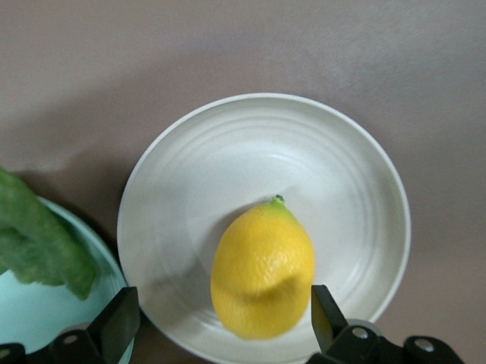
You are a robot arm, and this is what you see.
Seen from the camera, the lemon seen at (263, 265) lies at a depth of 16.1 cm.
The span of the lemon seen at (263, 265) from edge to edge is 6.8 cm.
